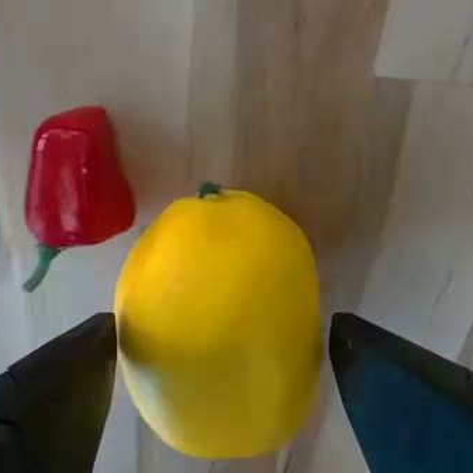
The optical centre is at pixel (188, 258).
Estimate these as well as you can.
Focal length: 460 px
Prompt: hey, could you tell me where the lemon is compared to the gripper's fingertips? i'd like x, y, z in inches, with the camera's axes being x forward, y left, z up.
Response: (-0.6, 0.1, 0.2)

